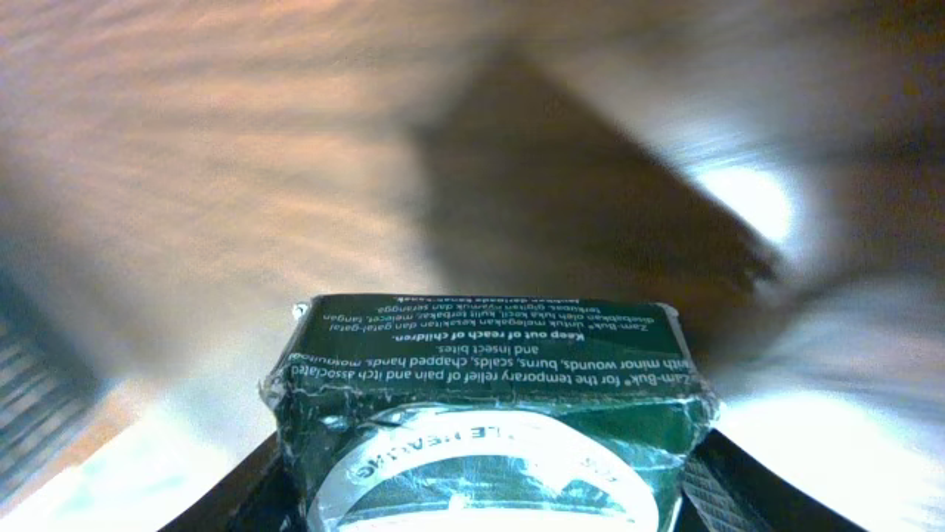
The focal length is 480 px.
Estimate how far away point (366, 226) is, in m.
0.12
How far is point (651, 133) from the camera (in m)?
0.07
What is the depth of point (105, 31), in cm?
12.9
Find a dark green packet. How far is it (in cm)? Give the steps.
Location: (483, 413)
Endpoints: (275, 413), (716, 413)
Size in the image = 716 - 275 = 441 px
Actual size ≈ 5.7 cm
Distance from the camera = focal length × actual size / size in the image = 480 × 5.7 / 441 = 6.2 cm
